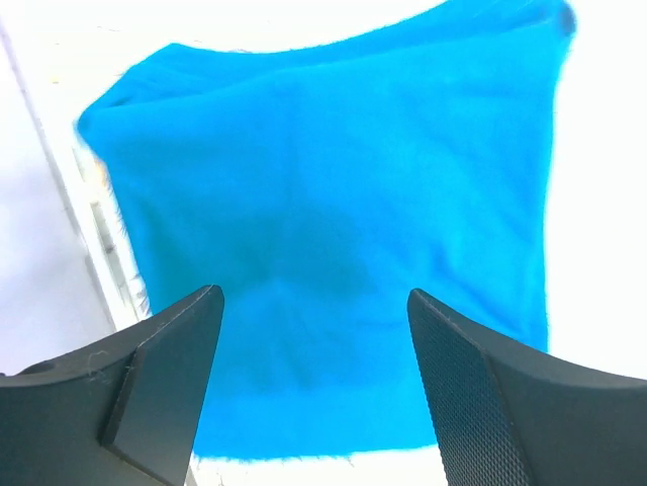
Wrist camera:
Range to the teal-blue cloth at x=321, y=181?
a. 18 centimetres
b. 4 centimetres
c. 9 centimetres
a
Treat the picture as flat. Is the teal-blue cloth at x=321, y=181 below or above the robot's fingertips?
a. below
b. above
b
